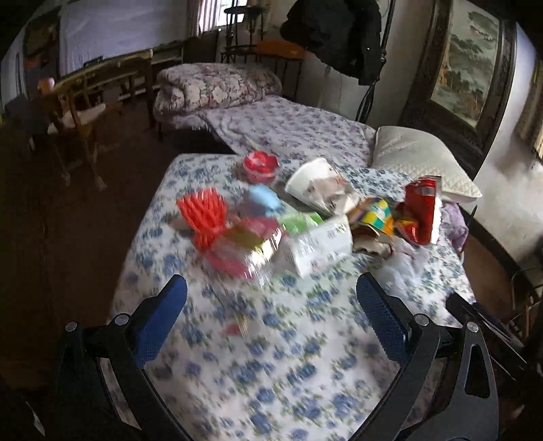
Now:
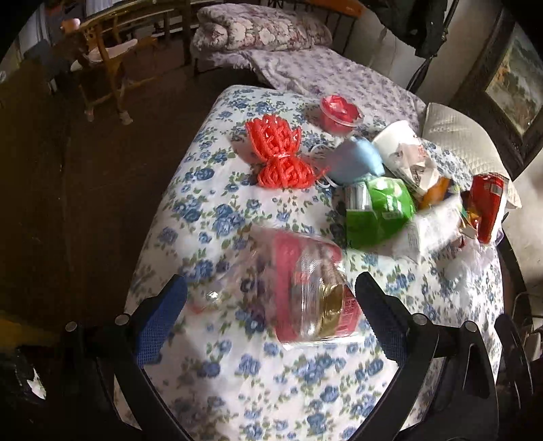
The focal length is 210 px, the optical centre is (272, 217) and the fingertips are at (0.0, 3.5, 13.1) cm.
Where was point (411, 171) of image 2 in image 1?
[325, 201]
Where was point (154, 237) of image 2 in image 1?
[123, 279]
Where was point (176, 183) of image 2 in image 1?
[136, 240]
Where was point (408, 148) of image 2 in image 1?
[323, 181]
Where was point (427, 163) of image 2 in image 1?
[346, 190]
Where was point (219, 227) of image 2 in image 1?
[166, 270]
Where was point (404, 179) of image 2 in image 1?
[319, 210]
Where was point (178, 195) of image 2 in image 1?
[138, 249]
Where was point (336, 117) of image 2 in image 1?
[256, 171]
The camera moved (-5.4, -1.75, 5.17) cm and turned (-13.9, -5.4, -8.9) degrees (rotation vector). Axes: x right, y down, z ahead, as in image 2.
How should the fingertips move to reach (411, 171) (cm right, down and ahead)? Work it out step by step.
Same point in image 1: (325, 201)
Lens distortion: too large to triangulate
Depth by eye ≈ 18.8 cm
Right of the camera ≈ 15.2 cm
Down from the camera ≈ -5.0 cm
From the fingertips = (right, down, depth) - fingertips = (15.2, -5.0, 18.8) - (0.0, 3.5, 13.1) = (15.2, -8.5, 5.7) cm
If I closed now, would that point be between the fingertips? no
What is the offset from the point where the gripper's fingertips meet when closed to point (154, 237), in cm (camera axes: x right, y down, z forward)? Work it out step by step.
Same point in image 1: (123, 279)
Lens distortion: too large to triangulate
Depth by eye ≈ 14.6 cm
Right of the camera ≈ -9.2 cm
Down from the camera ≈ 1.6 cm
From the fingertips = (right, down, depth) - fingertips = (-9.2, 1.6, 14.6) - (0.0, 3.5, 13.1) = (-9.2, -1.9, 1.5) cm
If I closed now, would that point be between the fingertips? no
